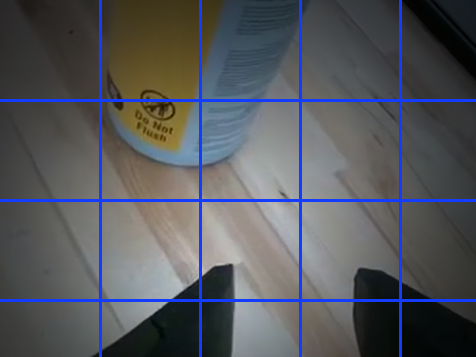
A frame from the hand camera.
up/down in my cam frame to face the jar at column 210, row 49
Up
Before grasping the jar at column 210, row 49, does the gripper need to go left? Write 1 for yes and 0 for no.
1
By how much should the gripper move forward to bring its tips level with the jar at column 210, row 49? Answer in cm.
Around 14.8 cm
